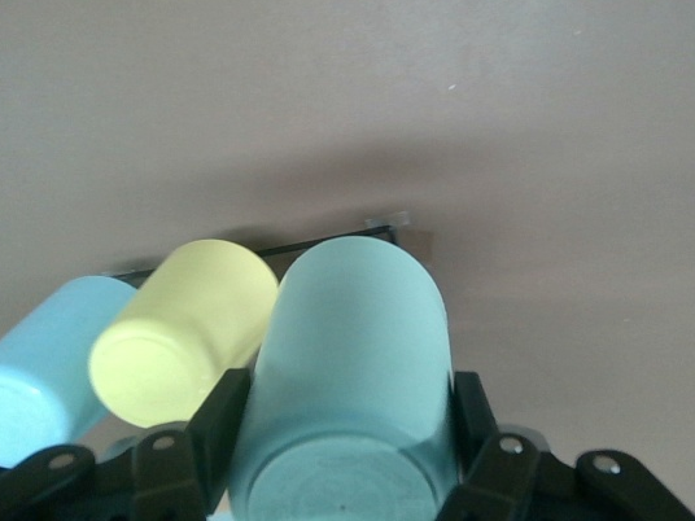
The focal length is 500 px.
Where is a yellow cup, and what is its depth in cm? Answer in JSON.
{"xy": [196, 320], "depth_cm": 22.8}
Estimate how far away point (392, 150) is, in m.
0.356
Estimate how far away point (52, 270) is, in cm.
38.6
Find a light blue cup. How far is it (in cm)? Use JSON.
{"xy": [346, 439], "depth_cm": 11.1}
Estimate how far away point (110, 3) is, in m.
0.337
